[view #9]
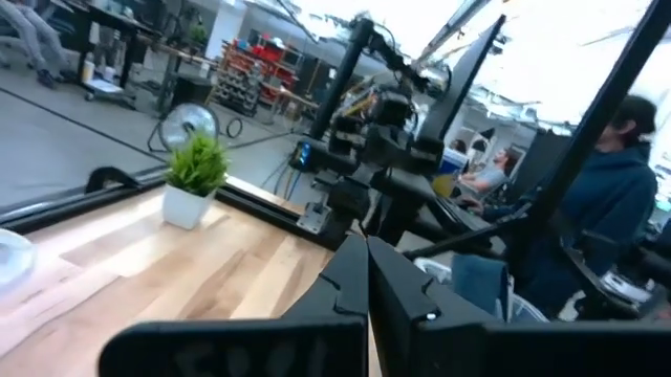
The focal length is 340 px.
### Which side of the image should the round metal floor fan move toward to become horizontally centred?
right

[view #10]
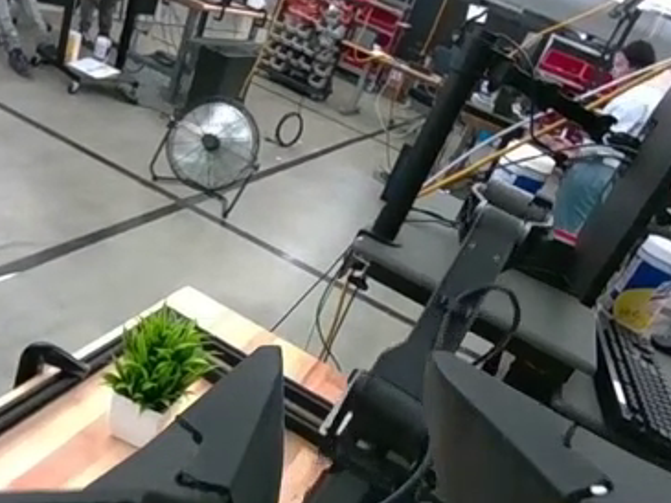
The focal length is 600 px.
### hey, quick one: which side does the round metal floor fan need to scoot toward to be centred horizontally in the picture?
right

